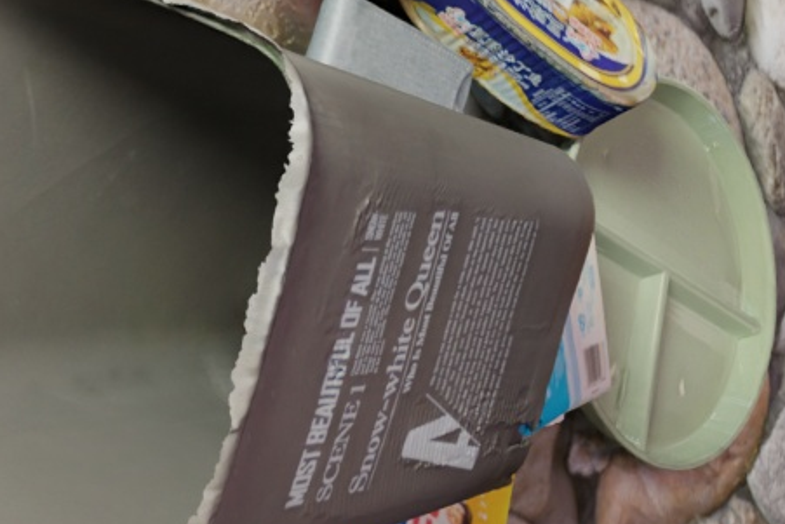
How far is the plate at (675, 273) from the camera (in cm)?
93.5
